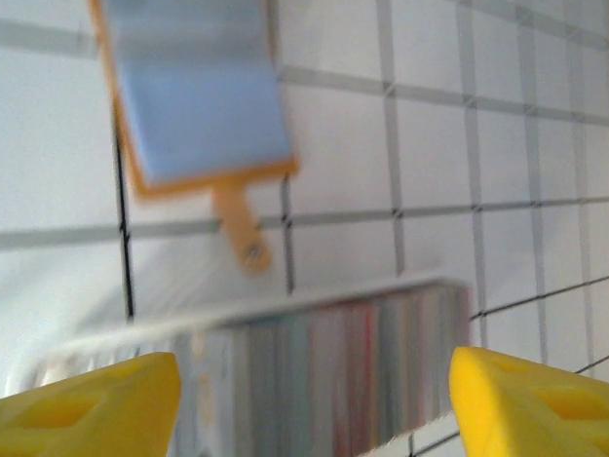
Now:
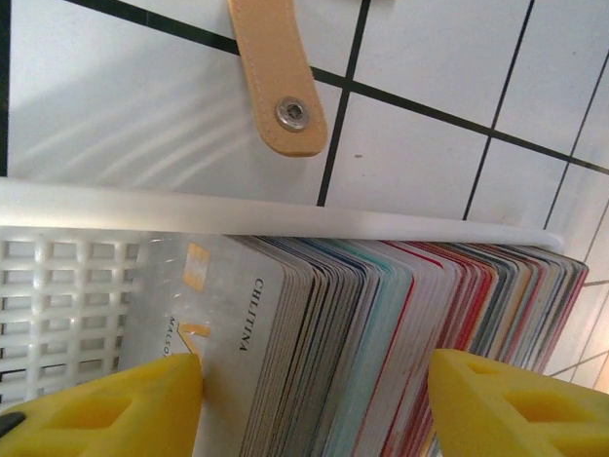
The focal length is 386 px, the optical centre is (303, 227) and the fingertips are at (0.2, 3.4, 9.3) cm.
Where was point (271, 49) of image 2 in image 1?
[237, 224]
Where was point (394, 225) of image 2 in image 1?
[326, 294]
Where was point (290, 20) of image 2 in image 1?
[244, 206]
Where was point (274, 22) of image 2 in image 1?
[236, 212]
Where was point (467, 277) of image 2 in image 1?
[353, 315]
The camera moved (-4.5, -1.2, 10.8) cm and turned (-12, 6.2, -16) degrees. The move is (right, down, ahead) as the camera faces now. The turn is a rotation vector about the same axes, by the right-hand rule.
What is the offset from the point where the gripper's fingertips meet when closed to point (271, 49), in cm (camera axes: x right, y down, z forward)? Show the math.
Match in image 1: (237, 224)
Lens distortion: small
Without the rotation = (237, 224) rotated by (12, -6.2, 16) degrees = (206, 116)
Shift in y = 116 − 49 = 67 px
Pixels from centre = 116 − 227 = -111 px
Depth = (focal length × move down − pixels from centre × move ahead) / shift = (386 × (-1.2) − (-111) × 10.8) / 67 = (-463.2 − (-1198.8)) / 67 = 735.6 / 67 = 11.0 cm
Right of the camera = (x − centre x) × depth / focal length = (271 − 303) × 11.0 / 386 = -0.9 cm
Down from the camera = (y − centre y) × depth / focal length = (49 − 227) × 11.0 / 386 = -5.1 cm
From the fingertips = (right, down, depth) − fingertips = (-0.9, -5.1, 11.0) − (0.2, 3.4, 9.3) = (-1.1, -8.5, 1.7) cm
Is that point where the fingertips would close? no
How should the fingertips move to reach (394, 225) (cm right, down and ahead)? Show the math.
Match in image 1: (326, 294)
Lens distortion: small
Without the rotation = (326, 294) rotated by (12, -6.2, 16) degrees = (277, 211)
Shift in x = 277 − 394 = -117 px
Pixels from centre = 277 − 303 = -26 px
Depth = (focal length × move right − pixels from centre × move ahead) / shift = (386 × (-4.5) − (-26) × 10.8) / (-117) = (-1737 − (-280.8)) / (-117) = -1456.2 / (-117) = 12.4 cm
Right of the camera = (x − centre x) × depth / focal length = (394 − 303) × 12.4 / 386 = 2.9 cm
Down from the camera = (y − centre y) × depth / focal length = (225 − 227) × 12.4 / 386 = -0.1 cm
From the fingertips = (right, down, depth) − fingertips = (2.9, -0.1, 12.4) − (0.2, 3.4, 9.3) = (2.7, -3.5, 3.1) cm
Is that point where the fingertips would close? no
